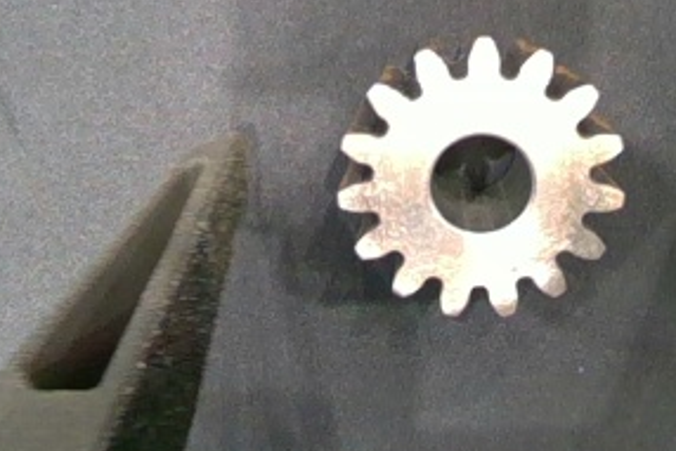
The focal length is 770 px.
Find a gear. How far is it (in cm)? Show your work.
Location: (488, 114)
Edge pixels: (481, 38), (481, 286)
Size in the image = 286 − 38 = 248 px
True size ≈ 3.6 cm
Distance = focal length × true size / size in the image = 770 × 3.6 / 248 = 11.2 cm
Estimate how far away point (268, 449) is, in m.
0.151
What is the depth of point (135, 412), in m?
0.077
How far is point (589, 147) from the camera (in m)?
0.108
